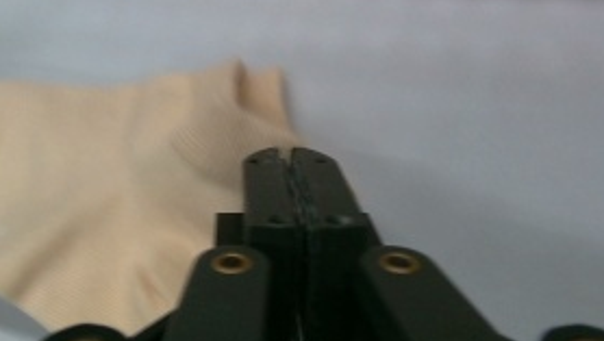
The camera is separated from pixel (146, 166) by 12.4 centimeters.
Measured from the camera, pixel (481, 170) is 12.0 centimeters away.
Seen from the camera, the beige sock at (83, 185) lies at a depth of 13.4 centimeters.
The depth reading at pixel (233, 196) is 11.5 centimeters.
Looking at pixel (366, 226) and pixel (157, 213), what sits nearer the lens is pixel (366, 226).
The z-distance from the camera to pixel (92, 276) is 11.1 centimeters.
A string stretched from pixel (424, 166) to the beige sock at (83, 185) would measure 9.6 centimeters.
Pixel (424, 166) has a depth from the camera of 12.4 centimeters.
